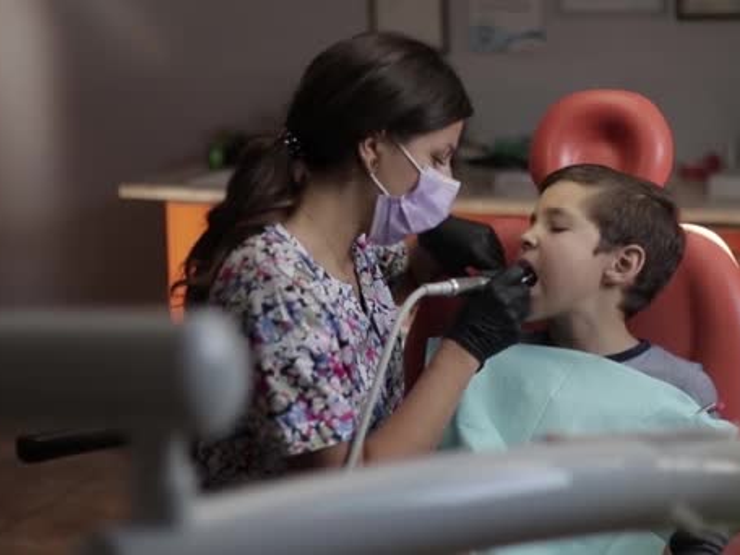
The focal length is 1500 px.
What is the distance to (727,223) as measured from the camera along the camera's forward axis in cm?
369

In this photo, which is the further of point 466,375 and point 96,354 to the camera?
point 466,375

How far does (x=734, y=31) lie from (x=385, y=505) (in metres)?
3.87

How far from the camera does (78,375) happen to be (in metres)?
0.48

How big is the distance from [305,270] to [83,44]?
3144 millimetres

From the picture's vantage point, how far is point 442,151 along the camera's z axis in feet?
6.52

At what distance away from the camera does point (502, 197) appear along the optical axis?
156 inches

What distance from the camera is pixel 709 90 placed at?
4.26m

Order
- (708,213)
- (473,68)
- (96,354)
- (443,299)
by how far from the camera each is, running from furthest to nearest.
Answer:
1. (473,68)
2. (708,213)
3. (443,299)
4. (96,354)

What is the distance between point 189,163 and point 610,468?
4.27 metres

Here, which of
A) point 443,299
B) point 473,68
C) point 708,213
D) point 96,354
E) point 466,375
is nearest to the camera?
point 96,354

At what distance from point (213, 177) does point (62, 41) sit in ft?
2.80

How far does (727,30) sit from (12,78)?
2.27m

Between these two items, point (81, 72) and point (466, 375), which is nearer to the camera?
point (466, 375)

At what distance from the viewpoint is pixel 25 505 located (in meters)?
4.04

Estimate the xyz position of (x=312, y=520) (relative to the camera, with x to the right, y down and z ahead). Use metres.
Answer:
(-0.02, 0.09, 0.53)

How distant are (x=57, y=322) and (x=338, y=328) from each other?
1.39 metres

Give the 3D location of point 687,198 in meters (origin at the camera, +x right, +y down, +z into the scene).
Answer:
(0.82, -0.20, 3.87)

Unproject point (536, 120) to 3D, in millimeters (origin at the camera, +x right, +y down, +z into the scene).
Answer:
(494, -465, 4436)

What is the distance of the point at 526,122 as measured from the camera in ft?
14.6

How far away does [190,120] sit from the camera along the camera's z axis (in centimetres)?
478

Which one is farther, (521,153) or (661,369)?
(521,153)

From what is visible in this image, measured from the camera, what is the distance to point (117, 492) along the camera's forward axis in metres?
4.11
